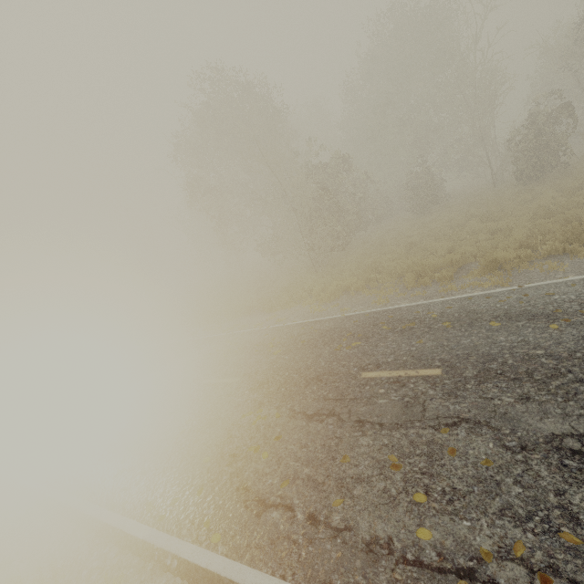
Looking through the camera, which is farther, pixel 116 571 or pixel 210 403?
pixel 210 403

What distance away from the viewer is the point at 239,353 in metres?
9.75

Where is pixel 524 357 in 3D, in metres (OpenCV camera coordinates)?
(3.89, 1.09, 4.89)

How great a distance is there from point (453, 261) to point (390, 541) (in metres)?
9.12

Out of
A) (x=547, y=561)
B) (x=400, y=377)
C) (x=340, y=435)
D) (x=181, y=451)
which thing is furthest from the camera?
(x=181, y=451)

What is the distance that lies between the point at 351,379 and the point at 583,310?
4.50 m

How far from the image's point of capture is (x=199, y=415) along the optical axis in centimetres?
695

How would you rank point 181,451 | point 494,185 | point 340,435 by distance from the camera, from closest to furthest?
point 340,435
point 181,451
point 494,185

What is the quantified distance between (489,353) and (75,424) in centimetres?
1155

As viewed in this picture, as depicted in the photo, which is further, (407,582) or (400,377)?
(400,377)

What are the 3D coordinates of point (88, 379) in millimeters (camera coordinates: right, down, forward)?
(-9505, 4062, 13609)

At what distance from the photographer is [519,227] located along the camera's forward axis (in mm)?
11609

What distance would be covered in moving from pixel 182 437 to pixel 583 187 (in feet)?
64.1

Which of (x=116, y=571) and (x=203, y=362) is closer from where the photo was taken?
(x=116, y=571)

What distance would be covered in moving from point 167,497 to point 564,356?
6.89 metres

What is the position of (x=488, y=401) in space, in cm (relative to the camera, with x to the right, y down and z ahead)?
(291, 163, 432)

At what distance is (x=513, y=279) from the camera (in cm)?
821

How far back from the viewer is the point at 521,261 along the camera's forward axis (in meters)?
8.98

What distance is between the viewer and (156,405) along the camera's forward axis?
8312 mm

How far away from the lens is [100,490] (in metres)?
5.83
